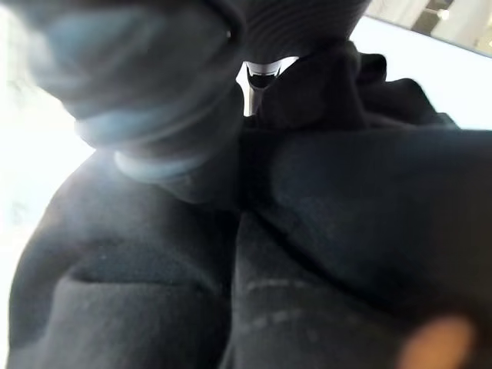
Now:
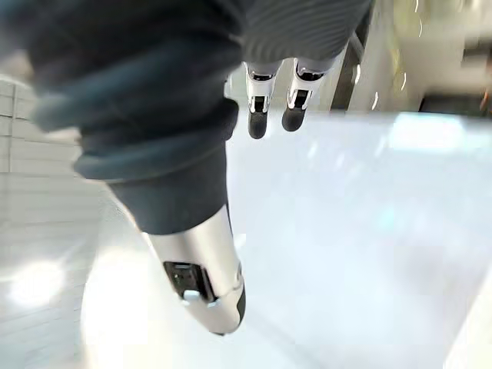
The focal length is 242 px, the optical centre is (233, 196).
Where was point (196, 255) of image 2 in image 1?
moved
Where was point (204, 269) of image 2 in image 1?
moved
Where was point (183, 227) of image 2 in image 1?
moved
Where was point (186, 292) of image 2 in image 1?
moved
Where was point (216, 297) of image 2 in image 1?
moved
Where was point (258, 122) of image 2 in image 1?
moved
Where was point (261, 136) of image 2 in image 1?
moved
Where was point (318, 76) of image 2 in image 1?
on the gripper
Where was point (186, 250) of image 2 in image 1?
moved
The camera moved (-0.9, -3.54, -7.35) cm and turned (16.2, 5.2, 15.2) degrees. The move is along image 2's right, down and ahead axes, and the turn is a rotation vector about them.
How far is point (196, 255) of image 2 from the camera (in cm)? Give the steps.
Match in image 1: it moved, so can't triangulate
Estimated depth ~ 7.4 cm
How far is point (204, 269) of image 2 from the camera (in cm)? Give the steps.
Match in image 1: it moved, so can't triangulate
Estimated depth ~ 7.8 cm
